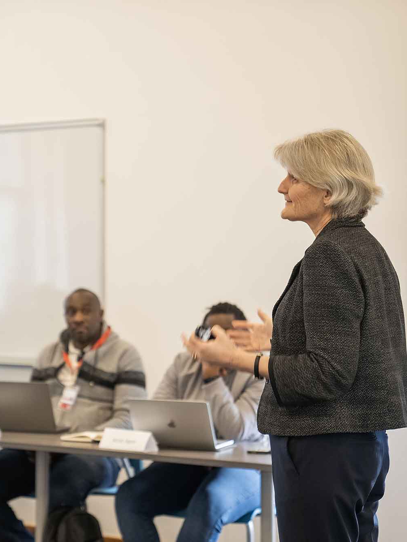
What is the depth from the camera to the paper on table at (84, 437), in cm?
324.0
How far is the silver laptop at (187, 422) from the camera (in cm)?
301.2
